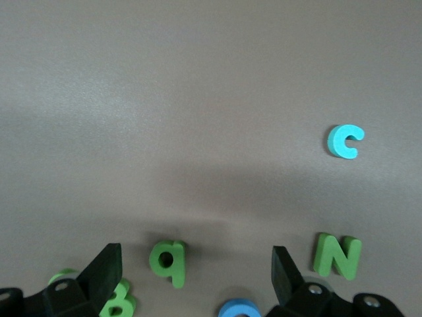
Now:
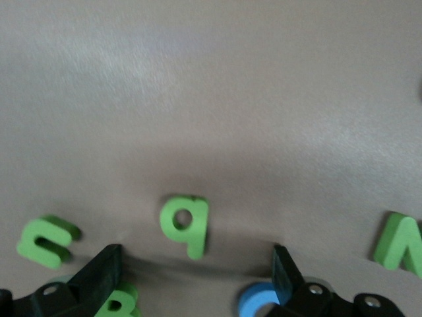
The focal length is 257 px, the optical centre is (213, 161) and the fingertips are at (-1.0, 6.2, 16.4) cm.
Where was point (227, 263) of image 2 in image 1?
[204, 288]
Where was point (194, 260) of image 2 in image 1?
[178, 289]
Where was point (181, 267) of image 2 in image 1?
[169, 296]
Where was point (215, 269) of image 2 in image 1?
[196, 294]
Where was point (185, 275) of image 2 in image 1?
[172, 300]
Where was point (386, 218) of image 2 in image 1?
[317, 237]
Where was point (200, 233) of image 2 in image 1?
[181, 267]
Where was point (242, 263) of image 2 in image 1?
[216, 287]
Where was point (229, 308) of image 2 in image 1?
out of view
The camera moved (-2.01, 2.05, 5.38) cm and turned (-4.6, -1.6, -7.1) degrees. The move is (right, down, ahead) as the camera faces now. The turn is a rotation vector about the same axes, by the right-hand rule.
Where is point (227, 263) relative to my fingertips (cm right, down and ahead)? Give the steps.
Same point in image 1: (204, 288)
Lens distortion: small
Corrected for the turn = (204, 288) rotated by (4.6, 1.6, 7.1) degrees = (198, 262)
Parallax in x = 198 - 227 = -29 px
Pixels from centre = 198 - 213 = -15 px
Depth = (focal length * move right - pixels from centre * move ahead) / parallax = (257 * (-2.01) - (-15) * 5.38) / (-29) = (-516.57 - (-80.7)) / (-29) = -435.87 / (-29) = 15.0 cm
Right of the camera = (x - centre x) * depth / focal length = (227 - 213) * 15.0 / 257 = 0.8 cm
Down from the camera = (y - centre y) * depth / focal length = (263 - 161) * 15.0 / 257 = 6.0 cm
From the fingertips = (right, down, depth) - fingertips = (0.8, 6.0, 15.0) - (-1.0, 6.2, 16.4) = (1.8, -0.2, -1.4) cm
Between the fingers? yes
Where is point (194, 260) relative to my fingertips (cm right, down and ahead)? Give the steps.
Same point in image 1: (178, 289)
Lens distortion: small
Corrected for the turn = (178, 289) rotated by (4.6, 1.6, 7.1) degrees = (173, 259)
Parallax in x = 173 - 194 = -21 px
Pixels from centre = 173 - 213 = -40 px
Depth = (focal length * move right - pixels from centre * move ahead) / parallax = (257 * (-2.01) - (-40) * 5.38) / (-21) = (-516.57 - (-215.2)) / (-21) = -301.37 / (-21) = 14.4 cm
Right of the camera = (x - centre x) * depth / focal length = (194 - 213) * 14.4 / 257 = -1.1 cm
Down from the camera = (y - centre y) * depth / focal length = (260 - 161) * 14.4 / 257 = 5.5 cm
From the fingertips = (right, down, depth) - fingertips = (-1.1, 5.5, 14.4) - (-1.0, 6.2, 16.4) = (-0.1, -0.7, -2.0) cm
Between the fingers? yes
